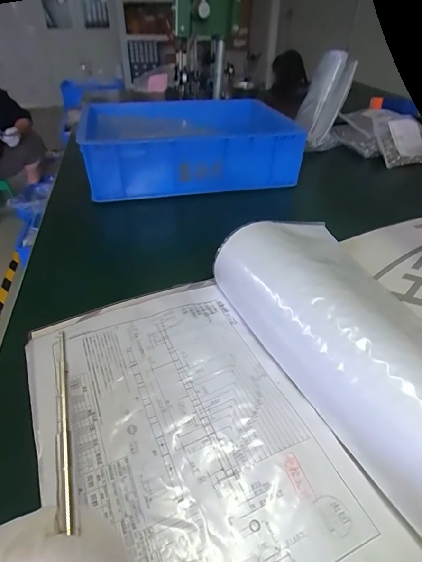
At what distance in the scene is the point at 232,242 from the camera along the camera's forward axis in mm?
392

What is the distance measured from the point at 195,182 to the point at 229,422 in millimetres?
476

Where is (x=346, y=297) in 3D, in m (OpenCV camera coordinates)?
(0.119, 0.015, 0.305)

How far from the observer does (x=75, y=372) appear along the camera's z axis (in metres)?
0.315

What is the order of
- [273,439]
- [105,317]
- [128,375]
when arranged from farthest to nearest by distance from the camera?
[105,317] → [128,375] → [273,439]

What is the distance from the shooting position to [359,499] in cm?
24.3

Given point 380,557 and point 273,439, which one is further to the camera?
point 273,439

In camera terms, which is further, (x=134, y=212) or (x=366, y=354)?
(x=134, y=212)

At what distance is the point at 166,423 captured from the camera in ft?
0.935

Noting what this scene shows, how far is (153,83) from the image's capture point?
1.272 meters

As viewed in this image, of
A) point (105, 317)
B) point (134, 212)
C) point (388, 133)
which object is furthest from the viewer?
point (388, 133)

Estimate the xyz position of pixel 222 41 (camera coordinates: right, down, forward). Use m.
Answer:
(0.034, -0.699, 1.016)

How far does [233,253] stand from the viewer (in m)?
0.392

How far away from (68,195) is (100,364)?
421 mm

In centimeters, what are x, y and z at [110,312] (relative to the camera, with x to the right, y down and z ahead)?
(-11.0, 3.4, 38.0)

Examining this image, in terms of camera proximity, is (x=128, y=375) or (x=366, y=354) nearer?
(x=366, y=354)

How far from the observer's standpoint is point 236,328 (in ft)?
1.230

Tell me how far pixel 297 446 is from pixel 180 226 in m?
0.459

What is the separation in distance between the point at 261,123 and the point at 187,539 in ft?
2.412

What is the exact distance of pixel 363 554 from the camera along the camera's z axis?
0.217 meters

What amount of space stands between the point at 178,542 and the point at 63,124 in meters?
2.028

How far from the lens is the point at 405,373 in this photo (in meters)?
0.245
